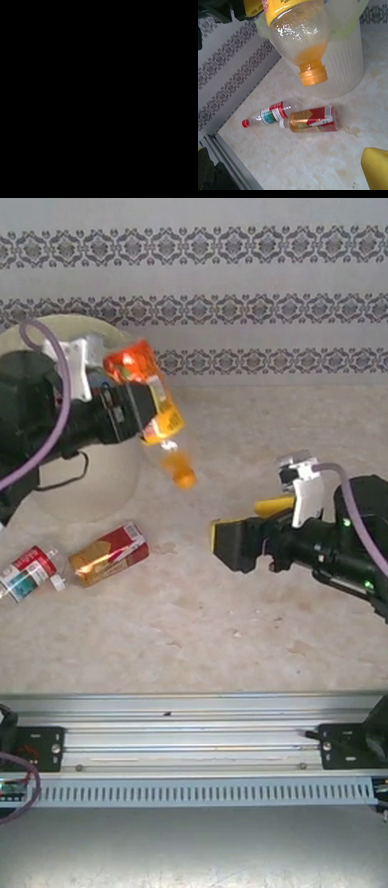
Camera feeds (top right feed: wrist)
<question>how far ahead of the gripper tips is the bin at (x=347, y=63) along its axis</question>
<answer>approximately 352 mm</answer>
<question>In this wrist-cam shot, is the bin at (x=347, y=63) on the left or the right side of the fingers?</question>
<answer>right</answer>
